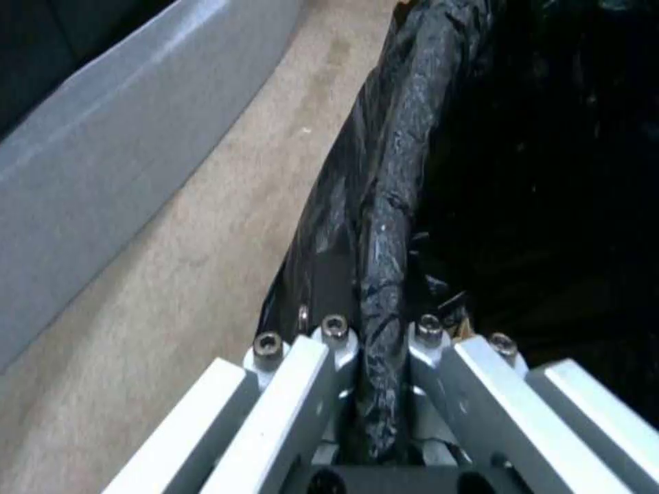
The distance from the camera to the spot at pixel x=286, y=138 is 61.0 cm.
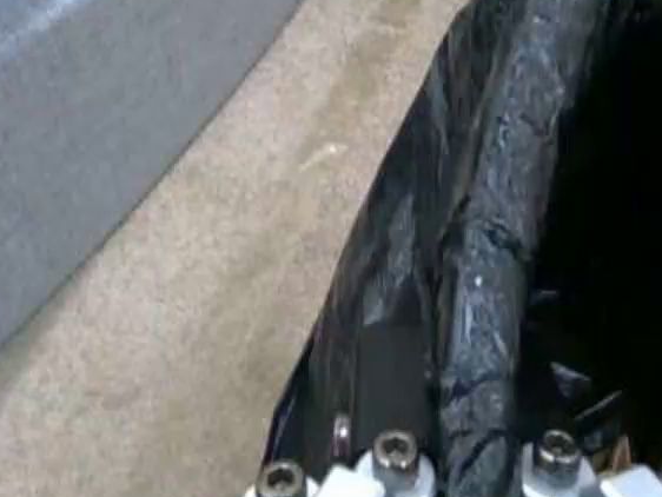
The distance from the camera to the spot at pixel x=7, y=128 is 41.0 cm.
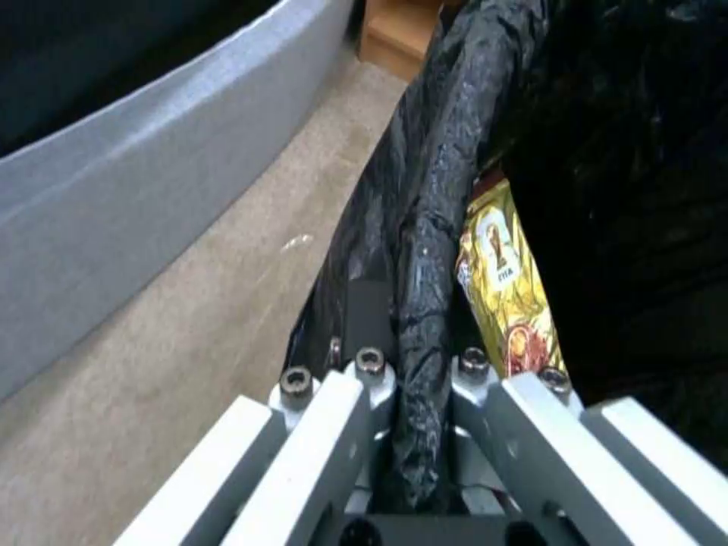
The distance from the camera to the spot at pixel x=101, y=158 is 36.2 cm.
